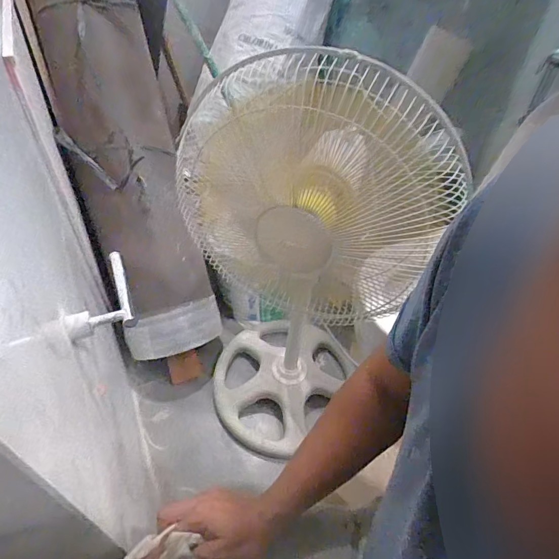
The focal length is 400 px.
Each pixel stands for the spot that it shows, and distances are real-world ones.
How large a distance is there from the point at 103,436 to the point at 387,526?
0.453 m

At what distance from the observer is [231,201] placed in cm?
62.3

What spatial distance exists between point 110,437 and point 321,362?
701 millimetres

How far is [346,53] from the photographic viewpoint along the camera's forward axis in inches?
17.40

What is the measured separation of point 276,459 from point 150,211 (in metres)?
0.714

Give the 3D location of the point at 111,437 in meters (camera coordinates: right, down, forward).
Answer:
(-0.273, 0.256, 0.651)

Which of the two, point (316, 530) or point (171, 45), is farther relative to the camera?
point (171, 45)

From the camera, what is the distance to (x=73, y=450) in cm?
54.9

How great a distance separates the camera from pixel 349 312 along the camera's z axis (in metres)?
0.728

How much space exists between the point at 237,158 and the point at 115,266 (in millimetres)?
266

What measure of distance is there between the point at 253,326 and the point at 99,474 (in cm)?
77.9

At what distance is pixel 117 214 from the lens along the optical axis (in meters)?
1.014

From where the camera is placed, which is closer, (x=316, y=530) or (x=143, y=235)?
(x=316, y=530)

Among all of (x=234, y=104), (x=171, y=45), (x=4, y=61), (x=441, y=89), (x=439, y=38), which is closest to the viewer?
(x=234, y=104)

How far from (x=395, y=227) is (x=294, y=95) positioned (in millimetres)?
265

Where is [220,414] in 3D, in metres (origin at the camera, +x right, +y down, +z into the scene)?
(-0.159, 0.363, 1.078)

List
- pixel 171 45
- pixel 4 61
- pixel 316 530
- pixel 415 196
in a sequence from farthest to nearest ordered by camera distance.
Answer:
pixel 171 45, pixel 4 61, pixel 415 196, pixel 316 530

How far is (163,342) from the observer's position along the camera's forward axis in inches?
41.13

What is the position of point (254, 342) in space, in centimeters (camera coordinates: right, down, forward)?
(-7.4, 18.9, 120.1)

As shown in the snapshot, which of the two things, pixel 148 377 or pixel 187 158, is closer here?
pixel 187 158

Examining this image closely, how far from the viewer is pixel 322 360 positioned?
1.229 m

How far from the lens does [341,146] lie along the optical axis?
62.4cm

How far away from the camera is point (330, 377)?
1.124m
